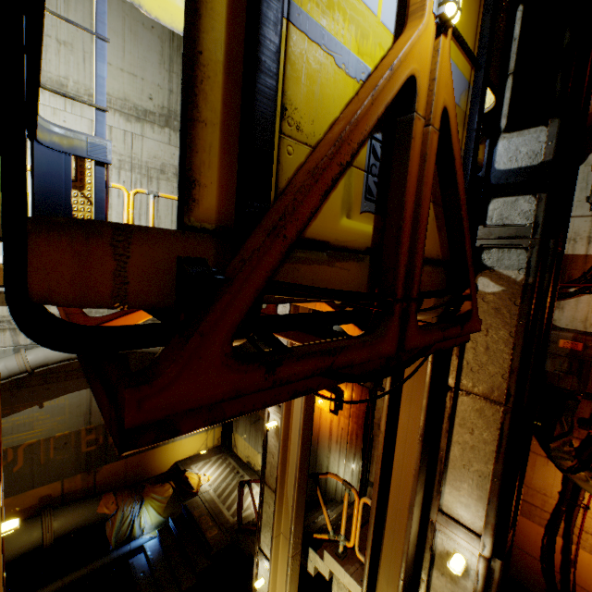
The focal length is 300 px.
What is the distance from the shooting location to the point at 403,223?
53.9 inches

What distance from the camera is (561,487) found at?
438cm

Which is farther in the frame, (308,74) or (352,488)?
(352,488)

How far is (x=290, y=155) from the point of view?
109cm

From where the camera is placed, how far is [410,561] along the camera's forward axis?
130 inches

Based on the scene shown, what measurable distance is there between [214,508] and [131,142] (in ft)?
36.1

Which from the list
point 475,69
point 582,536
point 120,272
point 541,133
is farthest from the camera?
point 582,536

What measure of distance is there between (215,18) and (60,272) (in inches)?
32.7

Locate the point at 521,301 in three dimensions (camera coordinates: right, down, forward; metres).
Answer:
(1.98, 0.04, 2.60)

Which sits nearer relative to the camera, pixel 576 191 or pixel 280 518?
pixel 576 191

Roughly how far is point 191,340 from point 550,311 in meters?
3.36

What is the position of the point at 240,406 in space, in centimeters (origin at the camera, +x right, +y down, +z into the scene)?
(-18, 36, 96)

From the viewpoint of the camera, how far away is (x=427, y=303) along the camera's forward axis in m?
3.20

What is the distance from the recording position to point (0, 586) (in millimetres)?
2693

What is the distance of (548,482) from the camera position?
178 inches

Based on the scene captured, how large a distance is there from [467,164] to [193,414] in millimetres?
2278

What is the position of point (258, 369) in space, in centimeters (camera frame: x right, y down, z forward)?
(-12, 23, 92)

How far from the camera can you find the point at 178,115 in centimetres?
928

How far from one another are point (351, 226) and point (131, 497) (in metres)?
11.1

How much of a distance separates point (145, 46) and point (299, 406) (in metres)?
10.6

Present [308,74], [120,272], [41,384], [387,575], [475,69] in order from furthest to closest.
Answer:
[41,384], [387,575], [475,69], [308,74], [120,272]

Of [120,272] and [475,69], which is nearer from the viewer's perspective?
[120,272]

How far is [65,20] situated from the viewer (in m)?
2.71
